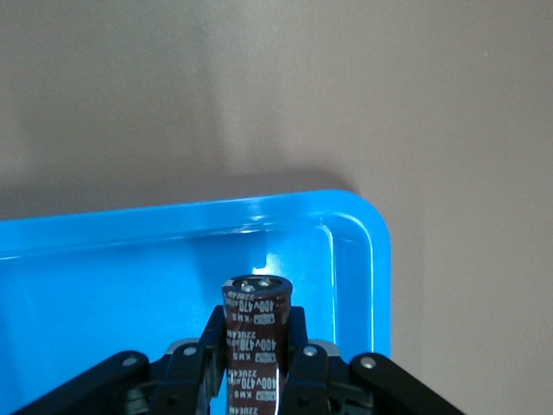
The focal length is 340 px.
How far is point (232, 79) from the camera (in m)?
0.184
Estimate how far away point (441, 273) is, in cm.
23.5
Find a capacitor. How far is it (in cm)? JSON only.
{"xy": [255, 334], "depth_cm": 13.1}
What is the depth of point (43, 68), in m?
0.165
